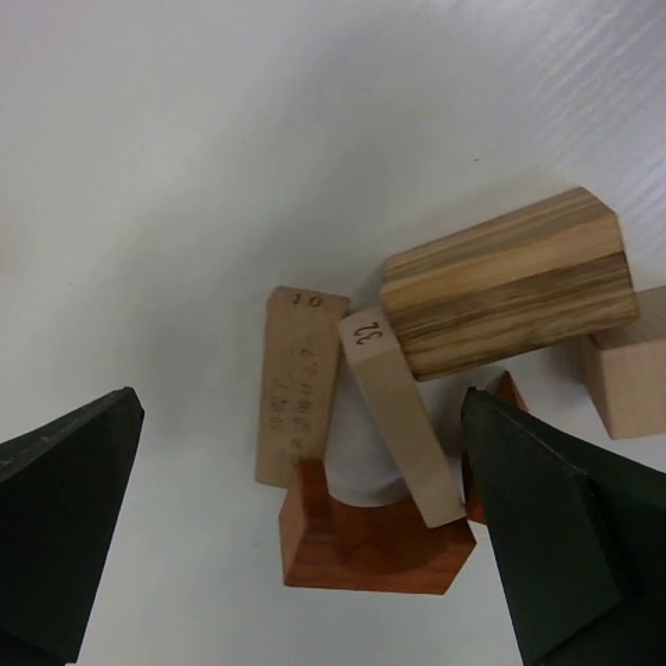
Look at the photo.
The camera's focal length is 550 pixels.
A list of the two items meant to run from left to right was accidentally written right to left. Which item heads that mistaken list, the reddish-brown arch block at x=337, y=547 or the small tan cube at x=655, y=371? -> the small tan cube
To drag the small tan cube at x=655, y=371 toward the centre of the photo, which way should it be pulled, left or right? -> left
